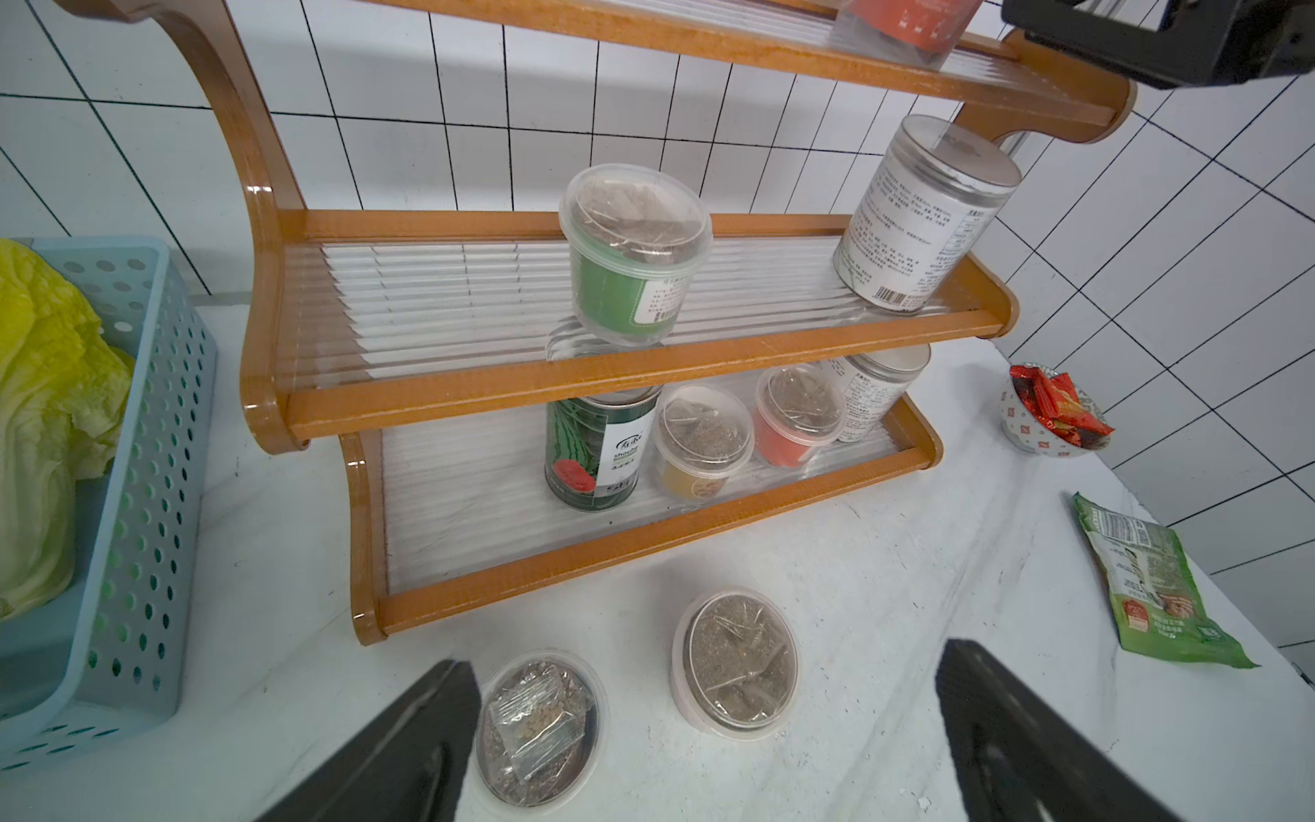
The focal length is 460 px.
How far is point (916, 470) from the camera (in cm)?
45.8
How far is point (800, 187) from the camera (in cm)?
60.9
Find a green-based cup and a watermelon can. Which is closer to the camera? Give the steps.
Green-based cup: pixel (637, 224), depth ≈ 22.6 cm
Watermelon can: pixel (600, 426), depth ≈ 27.5 cm
Comparison: 22.6 < 27.5
Answer: green-based cup
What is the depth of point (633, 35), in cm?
16.6
